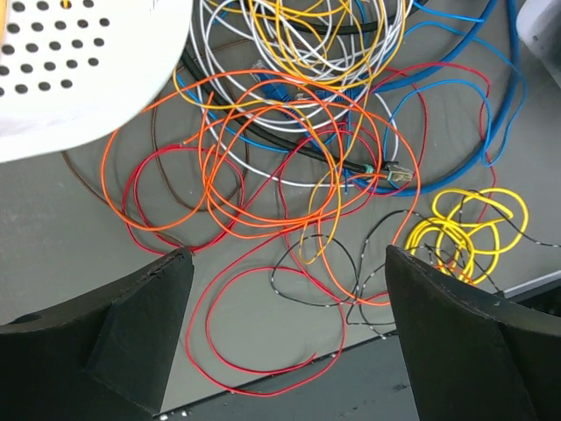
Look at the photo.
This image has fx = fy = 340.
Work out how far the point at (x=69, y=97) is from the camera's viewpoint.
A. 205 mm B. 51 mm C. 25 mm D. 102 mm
A. 205 mm
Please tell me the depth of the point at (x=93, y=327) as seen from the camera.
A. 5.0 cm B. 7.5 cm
B. 7.5 cm
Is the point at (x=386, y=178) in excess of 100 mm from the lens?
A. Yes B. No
A. Yes
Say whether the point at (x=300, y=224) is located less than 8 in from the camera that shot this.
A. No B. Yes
A. No
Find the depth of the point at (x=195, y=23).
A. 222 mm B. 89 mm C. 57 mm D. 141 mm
A. 222 mm
